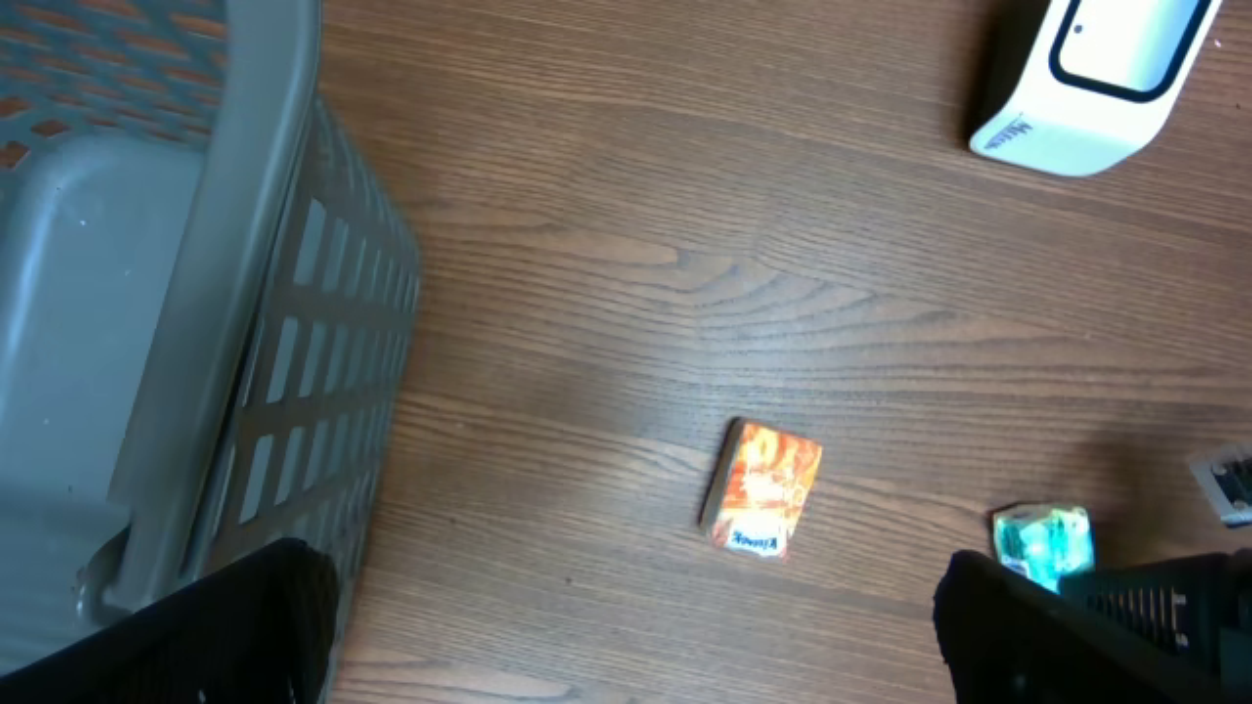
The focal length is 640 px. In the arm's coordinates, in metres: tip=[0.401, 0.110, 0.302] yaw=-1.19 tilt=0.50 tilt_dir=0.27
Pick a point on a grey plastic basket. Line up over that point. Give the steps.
Grey plastic basket: at (210, 251)
Going straight down, the gripper lands at: (597, 428)
Error right in the picture ≈ -0.074 m
Error up in the picture ≈ 0.054 m
Picture right, in the arm's axes = (cos(yaw), sin(yaw)) = (cos(-1.19), sin(-1.19)) = (0.372, -0.928)
Picture up, in the arm's axes = (-sin(yaw), cos(yaw)) = (0.928, 0.372)
Move = error right · picture right + error up · picture up = -0.074 · (0.372, -0.928) + 0.054 · (0.928, 0.372) = (0.023, 0.089) m
New position = tip + move = (0.401, 0.110) + (0.023, 0.089) = (0.424, 0.199) m
Length of the move = √(0.023² + 0.089²) = 0.092 m
Lined up already (within 0.02 m)? 0.092 ≥ 0.02, so no
